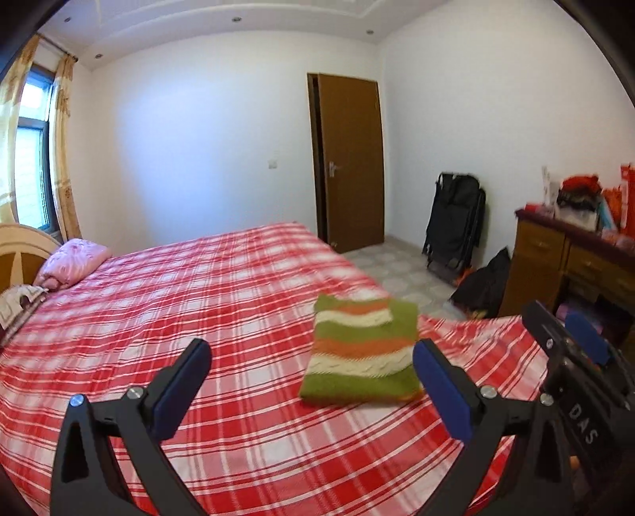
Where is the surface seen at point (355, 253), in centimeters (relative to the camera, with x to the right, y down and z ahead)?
(49.1, -18.3, 266.5)

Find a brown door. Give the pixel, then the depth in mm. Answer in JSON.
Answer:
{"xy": [349, 167], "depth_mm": 2425}

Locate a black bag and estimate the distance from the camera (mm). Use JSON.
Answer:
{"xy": [484, 286], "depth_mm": 1288}

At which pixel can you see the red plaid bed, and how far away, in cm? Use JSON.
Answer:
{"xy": [199, 302], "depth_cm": 67.4}

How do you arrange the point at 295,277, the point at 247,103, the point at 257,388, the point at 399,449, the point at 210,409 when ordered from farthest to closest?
the point at 247,103 → the point at 295,277 → the point at 257,388 → the point at 210,409 → the point at 399,449

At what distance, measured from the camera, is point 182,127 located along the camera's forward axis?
1807 mm

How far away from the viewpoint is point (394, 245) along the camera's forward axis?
109.94 inches

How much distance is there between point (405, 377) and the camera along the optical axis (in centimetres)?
34.0

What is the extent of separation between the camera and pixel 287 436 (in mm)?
298

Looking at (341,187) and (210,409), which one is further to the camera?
(341,187)

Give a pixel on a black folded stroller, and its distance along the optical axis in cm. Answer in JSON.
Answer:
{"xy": [455, 222], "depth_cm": 167.0}

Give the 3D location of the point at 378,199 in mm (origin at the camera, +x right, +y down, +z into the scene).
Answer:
(806, -840, 2719)

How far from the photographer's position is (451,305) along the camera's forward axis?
5.102 feet

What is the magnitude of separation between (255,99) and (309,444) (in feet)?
8.659

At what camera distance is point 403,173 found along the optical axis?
2.415m

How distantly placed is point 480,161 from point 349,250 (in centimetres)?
171.7

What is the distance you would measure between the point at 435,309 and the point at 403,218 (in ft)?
4.573

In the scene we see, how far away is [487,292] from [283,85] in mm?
2600

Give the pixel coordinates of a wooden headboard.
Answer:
(20, 254)

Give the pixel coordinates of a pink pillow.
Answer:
(74, 262)

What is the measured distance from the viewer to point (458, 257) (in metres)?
1.676

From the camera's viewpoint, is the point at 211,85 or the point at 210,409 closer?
the point at 210,409

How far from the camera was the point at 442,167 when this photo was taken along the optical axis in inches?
72.86
